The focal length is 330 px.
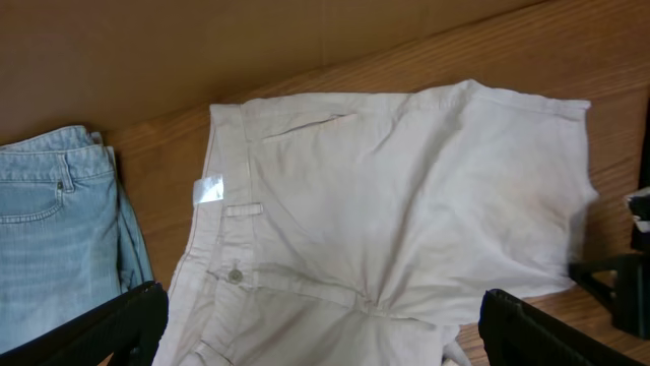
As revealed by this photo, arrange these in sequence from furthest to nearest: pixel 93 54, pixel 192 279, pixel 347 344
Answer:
pixel 192 279
pixel 347 344
pixel 93 54

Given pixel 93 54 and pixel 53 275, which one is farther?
pixel 53 275

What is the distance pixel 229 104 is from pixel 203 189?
5.12 inches

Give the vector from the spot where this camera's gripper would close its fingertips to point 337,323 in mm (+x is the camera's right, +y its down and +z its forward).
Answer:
(15, 138, 309)

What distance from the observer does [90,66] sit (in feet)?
1.128

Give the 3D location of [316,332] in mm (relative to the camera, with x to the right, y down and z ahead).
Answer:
(-12, 182, 403)

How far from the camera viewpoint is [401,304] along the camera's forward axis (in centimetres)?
40.5

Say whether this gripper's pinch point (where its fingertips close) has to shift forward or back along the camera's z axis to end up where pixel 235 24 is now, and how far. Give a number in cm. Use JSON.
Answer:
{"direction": "forward", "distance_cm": 25.3}

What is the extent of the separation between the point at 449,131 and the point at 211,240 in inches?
13.98

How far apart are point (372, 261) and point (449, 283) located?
9.8 centimetres

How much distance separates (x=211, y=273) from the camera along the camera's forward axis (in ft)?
1.401

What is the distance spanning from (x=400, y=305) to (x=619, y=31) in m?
0.506

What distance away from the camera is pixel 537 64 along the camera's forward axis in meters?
0.472

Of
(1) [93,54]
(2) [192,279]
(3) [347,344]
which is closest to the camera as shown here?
(1) [93,54]

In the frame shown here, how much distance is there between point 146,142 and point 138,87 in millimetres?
100

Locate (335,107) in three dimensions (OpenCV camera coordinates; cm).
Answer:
(1.3, -11.0, 47.3)

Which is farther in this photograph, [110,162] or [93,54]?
[110,162]

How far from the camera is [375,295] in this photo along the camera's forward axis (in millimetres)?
409

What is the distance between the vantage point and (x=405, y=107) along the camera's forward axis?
46.6 cm

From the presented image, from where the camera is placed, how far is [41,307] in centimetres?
39.9

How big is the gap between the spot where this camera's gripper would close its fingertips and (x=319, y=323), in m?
0.339

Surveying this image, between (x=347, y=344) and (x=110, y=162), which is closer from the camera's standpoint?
(x=347, y=344)

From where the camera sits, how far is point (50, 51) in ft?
1.016

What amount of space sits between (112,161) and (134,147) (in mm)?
40

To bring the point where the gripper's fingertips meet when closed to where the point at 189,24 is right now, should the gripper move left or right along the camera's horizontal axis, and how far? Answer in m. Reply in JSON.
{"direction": "left", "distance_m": 0.136}

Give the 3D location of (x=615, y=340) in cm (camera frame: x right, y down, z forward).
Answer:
(33.8, 18.2, 38.2)

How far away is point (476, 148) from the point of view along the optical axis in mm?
447
